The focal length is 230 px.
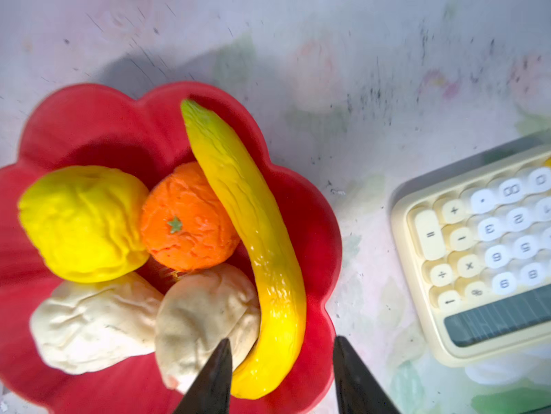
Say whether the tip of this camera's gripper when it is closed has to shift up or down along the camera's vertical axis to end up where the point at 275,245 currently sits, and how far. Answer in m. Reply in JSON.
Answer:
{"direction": "up", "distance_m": 0.034}

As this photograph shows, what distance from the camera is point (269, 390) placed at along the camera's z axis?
0.474 ft

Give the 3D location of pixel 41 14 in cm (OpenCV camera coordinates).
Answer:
(-18.5, -14.2, 19.4)

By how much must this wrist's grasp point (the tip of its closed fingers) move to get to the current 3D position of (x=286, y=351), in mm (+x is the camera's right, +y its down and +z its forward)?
(6, 24, 39)

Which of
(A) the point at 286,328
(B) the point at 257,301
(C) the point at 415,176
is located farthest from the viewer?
(C) the point at 415,176

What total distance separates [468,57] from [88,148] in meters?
0.277

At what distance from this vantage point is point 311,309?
14.7 cm

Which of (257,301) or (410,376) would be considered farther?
(410,376)

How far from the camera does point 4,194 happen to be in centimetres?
15.6

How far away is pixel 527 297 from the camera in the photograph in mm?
159

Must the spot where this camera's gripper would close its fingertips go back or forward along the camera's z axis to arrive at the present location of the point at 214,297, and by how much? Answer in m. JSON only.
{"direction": "forward", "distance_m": 0.043}

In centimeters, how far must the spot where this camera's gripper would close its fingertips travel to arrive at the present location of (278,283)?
3.5

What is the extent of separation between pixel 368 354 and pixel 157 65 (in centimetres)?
28.0

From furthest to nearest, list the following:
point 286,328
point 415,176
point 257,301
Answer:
point 415,176 > point 257,301 > point 286,328

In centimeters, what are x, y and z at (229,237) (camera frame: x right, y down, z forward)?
(-2.8, 1.8, 14.3)

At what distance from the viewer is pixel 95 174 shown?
14.0cm

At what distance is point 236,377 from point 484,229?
0.610ft

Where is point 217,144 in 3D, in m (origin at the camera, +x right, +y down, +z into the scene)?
(-0.031, -0.031, 0.125)

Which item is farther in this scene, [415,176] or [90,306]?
[415,176]

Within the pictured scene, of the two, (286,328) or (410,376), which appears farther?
(410,376)

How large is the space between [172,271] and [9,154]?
0.173 metres

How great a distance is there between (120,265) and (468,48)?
0.908 ft

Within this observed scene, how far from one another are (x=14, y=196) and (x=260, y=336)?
18.4cm

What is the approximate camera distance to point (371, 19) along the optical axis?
0.565 feet

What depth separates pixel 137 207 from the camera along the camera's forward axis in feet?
0.478

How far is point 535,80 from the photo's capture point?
16.6 centimetres

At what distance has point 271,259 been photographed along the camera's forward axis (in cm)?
12.4
